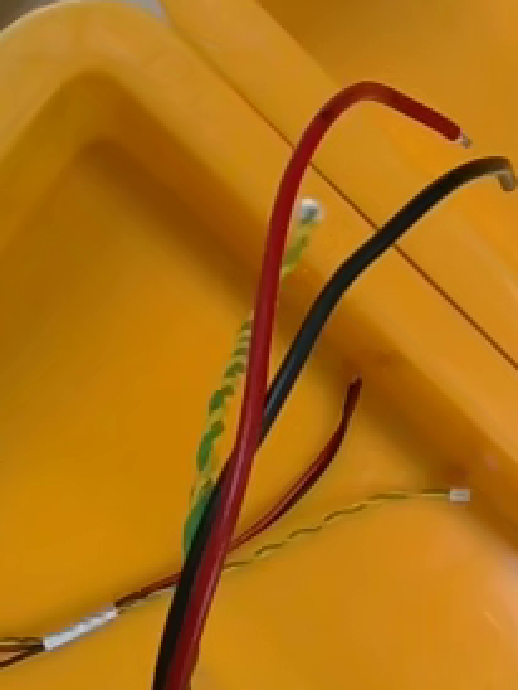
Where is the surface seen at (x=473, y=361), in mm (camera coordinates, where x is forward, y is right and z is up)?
(227, 47, -4)

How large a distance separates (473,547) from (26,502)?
13.3 centimetres

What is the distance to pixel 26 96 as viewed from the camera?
21.1 centimetres

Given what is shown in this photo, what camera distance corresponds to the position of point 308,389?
0.944 ft

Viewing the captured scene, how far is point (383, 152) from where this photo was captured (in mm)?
222

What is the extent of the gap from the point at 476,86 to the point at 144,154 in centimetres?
9.2

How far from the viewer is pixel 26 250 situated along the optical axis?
10.89 inches

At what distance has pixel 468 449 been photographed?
0.849ft

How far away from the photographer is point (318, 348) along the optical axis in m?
0.287

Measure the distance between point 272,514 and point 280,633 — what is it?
37 millimetres

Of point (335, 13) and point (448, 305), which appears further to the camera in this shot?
point (335, 13)

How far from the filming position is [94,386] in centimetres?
28.1

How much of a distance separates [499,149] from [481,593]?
0.414 feet

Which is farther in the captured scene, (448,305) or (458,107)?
(458,107)

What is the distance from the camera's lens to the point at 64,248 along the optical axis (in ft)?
0.911

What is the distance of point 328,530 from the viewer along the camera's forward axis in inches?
11.47

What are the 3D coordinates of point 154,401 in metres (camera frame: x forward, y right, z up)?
(0.283, -0.030, -0.016)

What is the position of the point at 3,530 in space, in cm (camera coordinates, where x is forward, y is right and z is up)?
(28.1, -7.4, -5.4)

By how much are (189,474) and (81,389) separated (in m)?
0.040

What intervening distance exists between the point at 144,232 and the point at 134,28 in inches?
2.97
